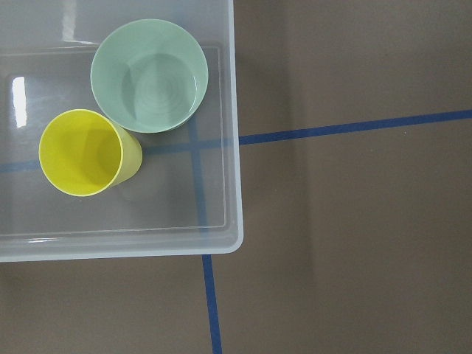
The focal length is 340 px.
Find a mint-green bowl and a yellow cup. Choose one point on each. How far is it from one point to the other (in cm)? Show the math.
Mint-green bowl: at (150, 70), depth ≈ 39.4 cm
Yellow cup: at (89, 154), depth ≈ 37.2 cm
Gap across the image ≈ 11.5 cm
Depth gap = 39.4 - 37.2 = 2.2 cm
Straight-line distance = √(gap across the image² + depth gap²) = √(11.5² + 2.2²) = 11.7 cm
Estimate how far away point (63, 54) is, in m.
0.395
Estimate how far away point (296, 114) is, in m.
0.394
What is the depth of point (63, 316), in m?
0.374
